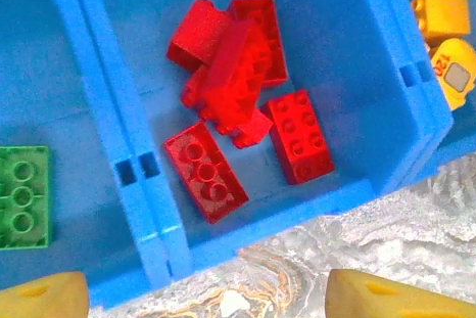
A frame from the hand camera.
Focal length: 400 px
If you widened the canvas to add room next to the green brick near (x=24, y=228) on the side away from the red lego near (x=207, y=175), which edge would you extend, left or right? Left
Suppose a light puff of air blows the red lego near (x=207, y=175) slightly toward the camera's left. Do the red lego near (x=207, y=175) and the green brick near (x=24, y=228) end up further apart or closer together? Closer together
